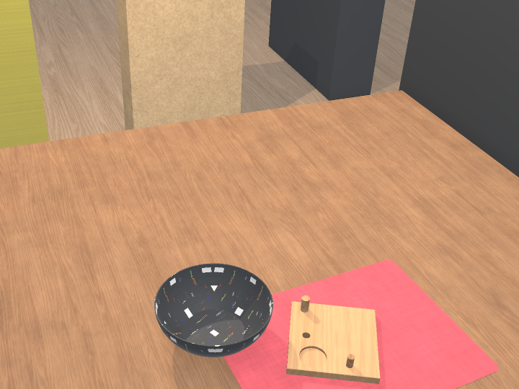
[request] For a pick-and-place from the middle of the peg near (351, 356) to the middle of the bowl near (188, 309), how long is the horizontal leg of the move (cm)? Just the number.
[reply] 19.0
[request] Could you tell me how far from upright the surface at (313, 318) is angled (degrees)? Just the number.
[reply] 90
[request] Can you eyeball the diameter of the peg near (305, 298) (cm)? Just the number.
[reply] 1.2
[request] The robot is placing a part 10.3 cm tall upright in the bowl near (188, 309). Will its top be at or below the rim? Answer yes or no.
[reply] No.
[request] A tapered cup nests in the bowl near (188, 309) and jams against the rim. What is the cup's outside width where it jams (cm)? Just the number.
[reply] 15.6
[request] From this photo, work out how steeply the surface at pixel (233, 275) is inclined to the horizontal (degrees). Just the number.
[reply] 72
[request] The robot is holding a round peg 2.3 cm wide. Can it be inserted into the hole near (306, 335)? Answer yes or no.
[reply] No.
